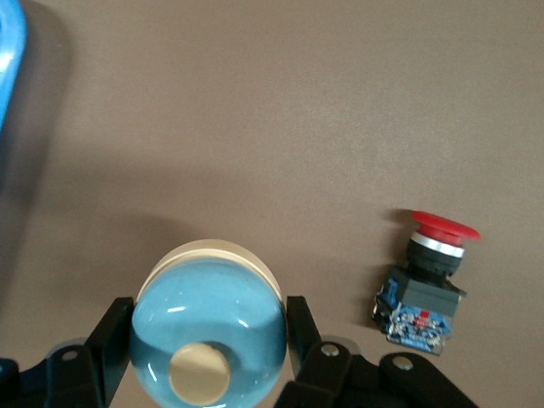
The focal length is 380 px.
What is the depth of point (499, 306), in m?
0.244
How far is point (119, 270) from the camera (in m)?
0.245
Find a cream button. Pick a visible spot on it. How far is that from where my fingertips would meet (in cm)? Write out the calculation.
Where the fingertips would meet: pixel (209, 312), depth ≈ 16.4 cm
Cream button: pixel (198, 366), depth ≈ 11.7 cm
Ahead = object depth − fingertip depth = 11.7 − 16.4 = -4.7 cm
Right of the fingertips ≈ 0.0 cm
Down from the fingertips ≈ 0.0 cm
Distance = √(ahead² + right² + down²) = √((-4.7)² + 0.0² + 0.0²) = 4.7 cm
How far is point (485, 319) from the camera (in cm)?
24.4
